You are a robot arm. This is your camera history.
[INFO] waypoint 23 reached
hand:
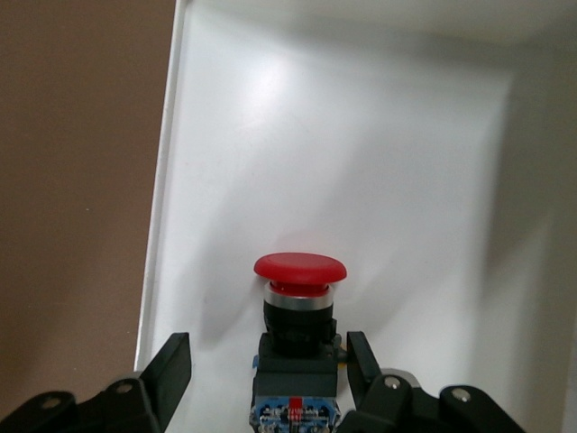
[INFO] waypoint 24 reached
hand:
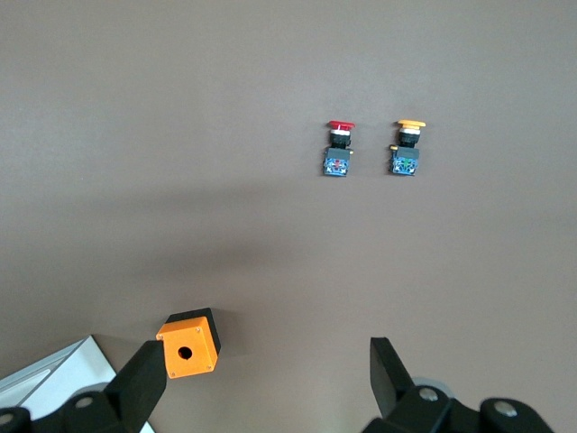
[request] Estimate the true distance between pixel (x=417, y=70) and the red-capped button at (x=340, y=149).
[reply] Approx. 16.1 centimetres.
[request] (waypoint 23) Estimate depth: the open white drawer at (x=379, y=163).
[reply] Approx. 16.4 centimetres.
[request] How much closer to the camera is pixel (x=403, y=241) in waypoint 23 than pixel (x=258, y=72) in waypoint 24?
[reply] 33.7 centimetres.
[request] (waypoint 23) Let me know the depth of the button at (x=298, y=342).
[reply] Approx. 13.8 centimetres.
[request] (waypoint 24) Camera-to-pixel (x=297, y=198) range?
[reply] Approx. 54.2 centimetres.
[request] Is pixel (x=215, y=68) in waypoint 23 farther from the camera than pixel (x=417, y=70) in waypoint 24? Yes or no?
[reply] No.
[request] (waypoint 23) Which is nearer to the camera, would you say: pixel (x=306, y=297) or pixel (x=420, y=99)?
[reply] Pixel (x=306, y=297).
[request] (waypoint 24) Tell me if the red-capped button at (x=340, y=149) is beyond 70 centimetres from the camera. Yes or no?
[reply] No.
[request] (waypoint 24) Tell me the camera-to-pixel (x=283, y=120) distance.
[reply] Approx. 51.8 centimetres.
